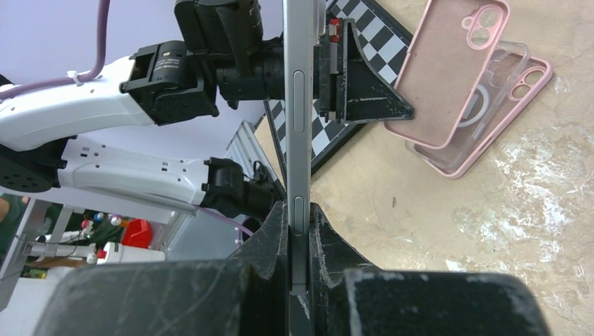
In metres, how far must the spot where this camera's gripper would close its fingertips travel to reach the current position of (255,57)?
0.210

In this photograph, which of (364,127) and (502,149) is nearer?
(502,149)

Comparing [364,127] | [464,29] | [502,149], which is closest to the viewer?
[464,29]

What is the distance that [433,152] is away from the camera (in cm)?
37.4

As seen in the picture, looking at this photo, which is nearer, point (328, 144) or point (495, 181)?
point (495, 181)

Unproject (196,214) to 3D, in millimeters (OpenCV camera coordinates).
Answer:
(-300, 120, 859)

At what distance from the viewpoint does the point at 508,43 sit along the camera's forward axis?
1.129ft

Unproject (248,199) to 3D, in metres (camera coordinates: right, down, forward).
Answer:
(-0.096, 0.048, 0.541)

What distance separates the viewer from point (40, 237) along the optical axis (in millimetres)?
1030

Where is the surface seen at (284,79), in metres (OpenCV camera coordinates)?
(-0.019, -0.093, 0.304)

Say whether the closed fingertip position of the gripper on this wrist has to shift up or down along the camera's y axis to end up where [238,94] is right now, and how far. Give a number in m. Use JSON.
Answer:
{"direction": "up", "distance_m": 0.108}

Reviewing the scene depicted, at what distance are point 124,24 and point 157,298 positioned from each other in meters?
0.712

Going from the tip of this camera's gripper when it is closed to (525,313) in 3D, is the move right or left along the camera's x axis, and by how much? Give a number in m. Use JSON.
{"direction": "right", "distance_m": 0.026}

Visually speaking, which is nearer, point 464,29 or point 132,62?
point 464,29

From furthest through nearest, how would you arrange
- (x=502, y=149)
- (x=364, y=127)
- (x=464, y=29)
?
(x=364, y=127) > (x=502, y=149) > (x=464, y=29)

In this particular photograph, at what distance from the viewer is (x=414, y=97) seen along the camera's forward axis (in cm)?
32.4

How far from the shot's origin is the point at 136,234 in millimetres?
1250

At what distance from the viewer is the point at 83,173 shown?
414 millimetres

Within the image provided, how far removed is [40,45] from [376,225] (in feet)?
2.212

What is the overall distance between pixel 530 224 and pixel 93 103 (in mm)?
450

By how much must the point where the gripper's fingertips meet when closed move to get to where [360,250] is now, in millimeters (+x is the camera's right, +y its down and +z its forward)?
(81, 82, 268)

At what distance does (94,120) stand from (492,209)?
43.8 cm

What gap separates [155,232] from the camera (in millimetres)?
1232

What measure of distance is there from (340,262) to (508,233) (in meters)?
0.290

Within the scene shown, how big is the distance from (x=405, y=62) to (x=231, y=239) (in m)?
0.516

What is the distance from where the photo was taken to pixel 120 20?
58.0 centimetres

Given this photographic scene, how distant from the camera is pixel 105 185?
0.438 meters
